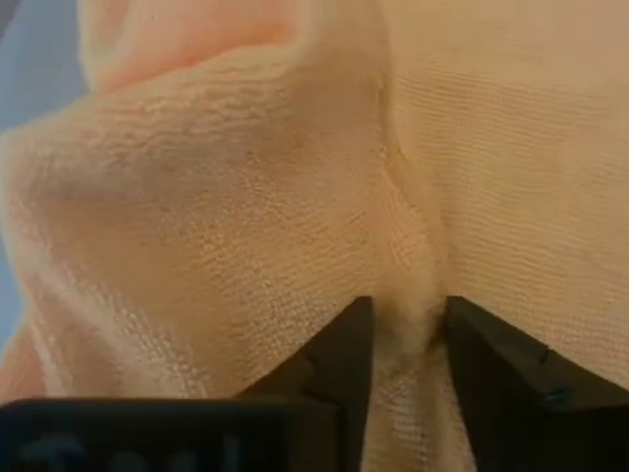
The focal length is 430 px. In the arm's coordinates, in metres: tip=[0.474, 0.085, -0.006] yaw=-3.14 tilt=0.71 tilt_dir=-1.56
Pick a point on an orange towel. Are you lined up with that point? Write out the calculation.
Orange towel: pixel (404, 283)
Spot straight below the gripper: (410, 310)
Gap right in the image ≈ -0.002 m
Gap up in the image ≈ 0.006 m
Image right, in the arm's axes = (cos(yaw), sin(yaw)) = (cos(-3.14), sin(-3.14)) = (-1.000, -0.002)
Image up, in the arm's axes = (-sin(yaw), cos(yaw)) = (0.002, -1.000)
Move = gap right * image right + gap up * image up = -0.002 * (-1.000, -0.002) + 0.006 * (0.002, -1.000) = (0.002, -0.006) m
Target = tip + move = (0.474, 0.085) + (0.002, -0.006) = (0.476, 0.079) m
Length of the move = sqrt(0.002^2 + (-0.006)^2) = 0.006 m
Lined up (within 0.02 m)? 0.006 < 0.02, so yes
